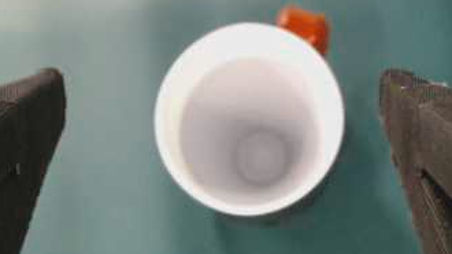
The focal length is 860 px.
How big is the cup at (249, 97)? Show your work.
Physical size ≈ 8.2 cm
Edge pixels: (249, 24), (249, 216)
Size in the image = 216 − 24 = 192 px
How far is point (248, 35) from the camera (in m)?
0.369
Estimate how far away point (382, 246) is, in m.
0.423
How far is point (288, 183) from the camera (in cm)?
38.9
